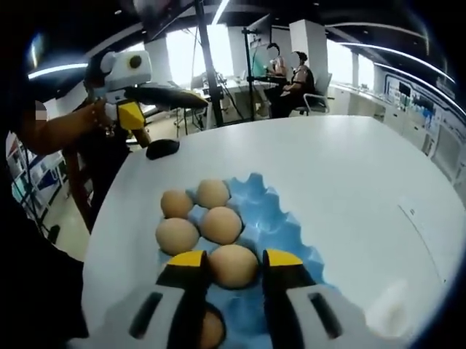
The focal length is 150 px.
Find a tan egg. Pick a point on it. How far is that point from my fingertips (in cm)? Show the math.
Where the fingertips would meet: pixel (248, 241), depth ≈ 12.8 cm
Tan egg: pixel (220, 225), depth ≈ 13.6 cm
Ahead = object depth − fingertip depth = 13.6 − 12.8 = 0.8 cm
Right of the fingertips ≈ -2.5 cm
Down from the fingertips ≈ -1.3 cm
Straight-line distance = √(ahead² + right² + down²) = √(0.8² + (-2.5)² + (-1.3)²) = 2.9 cm
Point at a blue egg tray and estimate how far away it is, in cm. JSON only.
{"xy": [269, 228], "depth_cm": 15.4}
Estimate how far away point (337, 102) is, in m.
2.244
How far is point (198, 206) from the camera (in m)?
0.175
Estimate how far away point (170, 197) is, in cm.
17.0
